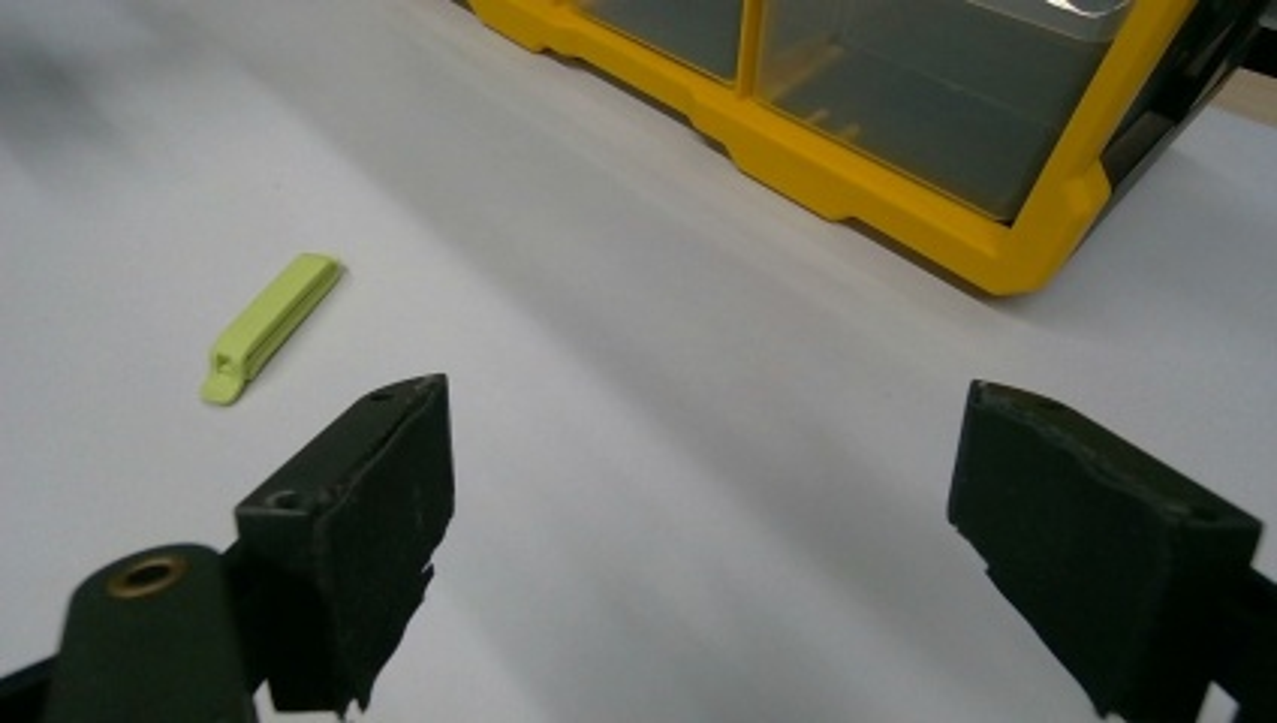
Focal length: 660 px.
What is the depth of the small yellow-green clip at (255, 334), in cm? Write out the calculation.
True size ≈ 6.4 cm
Opposite edges: (203, 397), (322, 257)
Apparent size = √((322 - 203)² + (397 - 257)²) = 184 px
Distance = focal length × true size / apparent size = 660 × 6.4 / 184 = 23.0 cm
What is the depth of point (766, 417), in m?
0.206
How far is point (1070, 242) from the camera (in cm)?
20.1
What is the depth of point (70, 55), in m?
0.370
